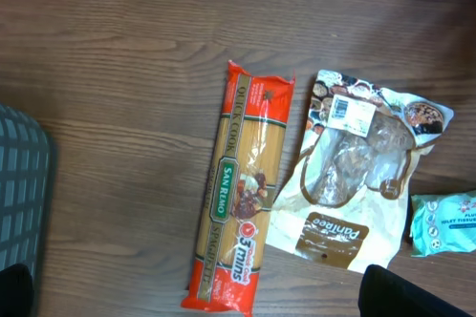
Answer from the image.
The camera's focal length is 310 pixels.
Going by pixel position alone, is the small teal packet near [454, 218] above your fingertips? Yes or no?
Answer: Yes.
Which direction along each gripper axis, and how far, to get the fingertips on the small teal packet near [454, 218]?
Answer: 0.304 metres to the right, 0.131 metres down, 0.226 metres forward.
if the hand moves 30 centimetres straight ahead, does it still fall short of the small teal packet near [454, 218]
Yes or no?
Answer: No.
